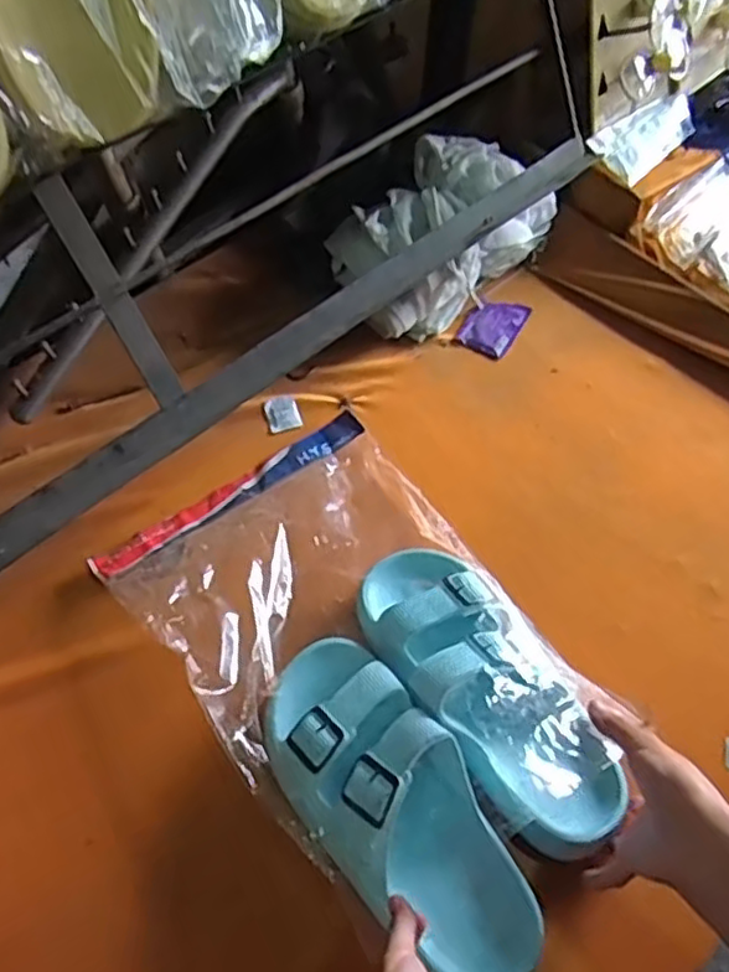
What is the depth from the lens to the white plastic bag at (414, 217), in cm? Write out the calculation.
Edge pixels: (520, 164), (369, 325)
Real span parallel to the image plane: about 22.9 cm
Span in pixels = sqrt((520 - 369)^2 + (325 - 164)^2) = 221 px
Focal length: about 760 px
Distance from the camera = focal length * real span / span in pixels = 760 * 22.9 / 221 = 78.8 cm
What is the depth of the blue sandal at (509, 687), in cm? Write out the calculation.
Edge pixels: (390, 555), (597, 850)
Real span parallel to the image plane: about 25.5 cm
Span in pixels = sqrt((597 - 390)^2 + (850 - 555)^2) = 360 px
Distance from the camera = focal length * real span / span in pixels = 760 * 25.5 / 360 = 53.8 cm
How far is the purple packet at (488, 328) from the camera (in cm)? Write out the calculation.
Edge pixels: (522, 304), (488, 358)
Real span parallel to the image plane: about 6.6 cm
Span in pixels = sqrt((522 - 488)^2 + (358 - 304)^2) = 64 px
Distance from the camera = focal length * real span / span in pixels = 760 * 6.6 / 64 = 78.4 cm
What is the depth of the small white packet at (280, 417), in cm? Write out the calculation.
Edge pixels: (276, 396), (287, 431)
Real span parallel to the image plane: about 3.5 cm
Span in pixels = sqrt((287 - 276)^2 + (431 - 396)^2) = 37 px
Distance from the camera = focal length * real span / span in pixels = 760 * 3.5 / 37 = 71.9 cm
